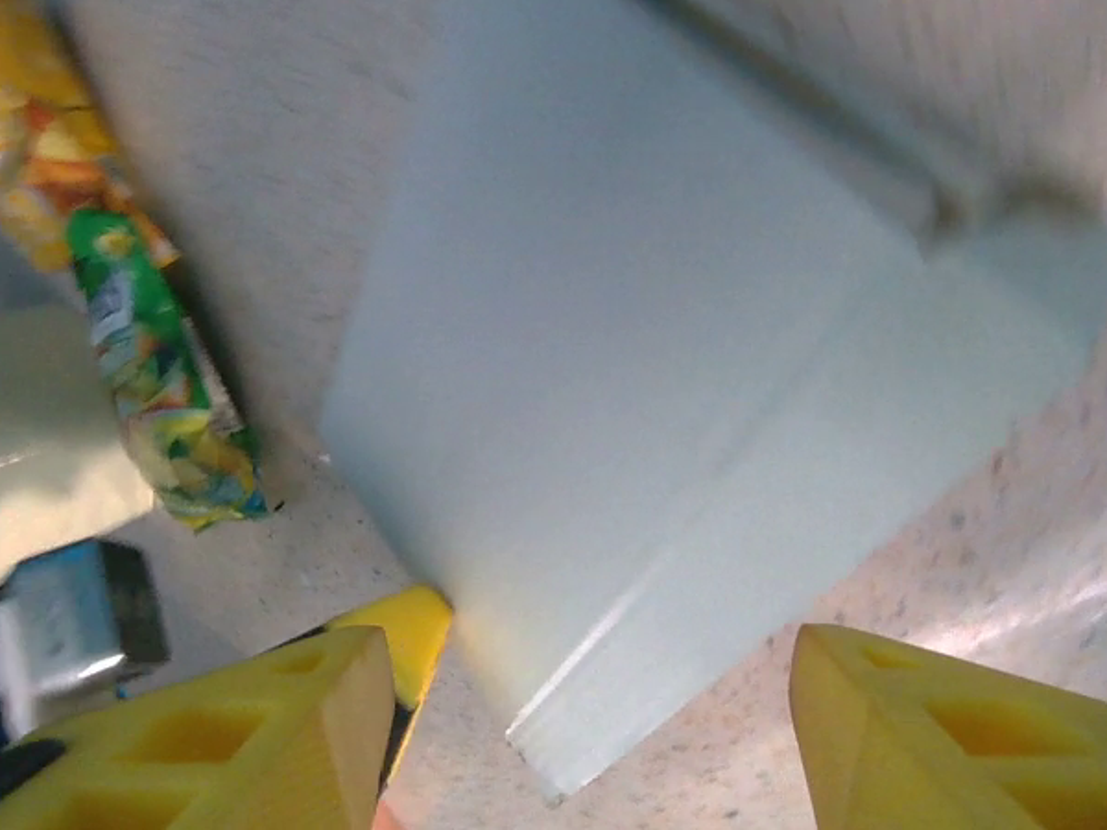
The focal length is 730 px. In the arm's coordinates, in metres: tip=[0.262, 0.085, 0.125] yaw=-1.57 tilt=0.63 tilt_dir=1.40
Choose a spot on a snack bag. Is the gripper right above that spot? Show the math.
Snack bag: pixel (54, 165)
Where the gripper would land: (857, 398)
Offset right in the image ~ -0.359 m
Offset up in the image ~ 0.053 m
Image right, in the arm's axes = (cos(yaw), sin(yaw)) = (cos(-1.57), sin(-1.57)) = (0.001, -1.000)
Image up, in the arm's axes = (-sin(yaw), cos(yaw)) = (1.000, 0.001)
Move = offset right * image right + offset up * image up = -0.359 * (0.001, -1.000) + 0.053 * (1.000, 0.001) = (0.053, 0.359) m
New position = tip + move = (0.262, 0.085) + (0.053, 0.359) = (0.315, 0.444) m
Distance to move = sqrt(0.053**2 + 0.359**2) = 0.363 m
Lined up (within 0.02 m)? 0.363 >= 0.02, so no
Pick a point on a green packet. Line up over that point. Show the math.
Green packet: pixel (185, 434)
Where the gripper would land: (857, 398)
Offset right in the image ~ -0.285 m
Offset up in the image ~ -0.066 m
Image right, in the arm's axes = (cos(yaw), sin(yaw)) = (cos(-1.57), sin(-1.57)) = (0.001, -1.000)
Image up, in the arm's axes = (-sin(yaw), cos(yaw)) = (1.000, 0.001)
Move = offset right * image right + offset up * image up = -0.285 * (0.001, -1.000) + (-0.066) * (1.000, 0.001) = (-0.066, 0.285) m
New position = tip + move = (0.262, 0.085) + (-0.066, 0.285) = (0.196, 0.370) m
Distance to move = sqrt((-0.066)**2 + 0.285**2) = 0.293 m
Lined up to begin with (within 0.02 m)? 0.293 >= 0.02, so no
